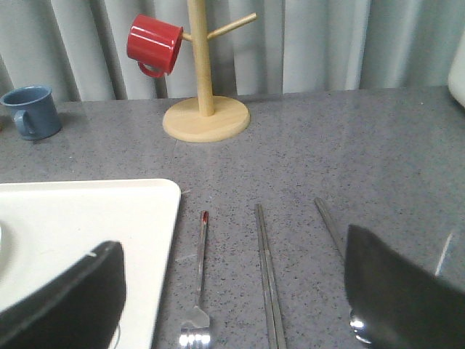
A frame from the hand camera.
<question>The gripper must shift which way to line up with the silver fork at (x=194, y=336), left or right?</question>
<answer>Left</answer>
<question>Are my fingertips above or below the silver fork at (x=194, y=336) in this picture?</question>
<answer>Above</answer>
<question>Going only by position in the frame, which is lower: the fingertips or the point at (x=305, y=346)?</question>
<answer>The point at (x=305, y=346)</answer>
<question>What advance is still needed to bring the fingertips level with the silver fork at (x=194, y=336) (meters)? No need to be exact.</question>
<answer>0.14 m</answer>
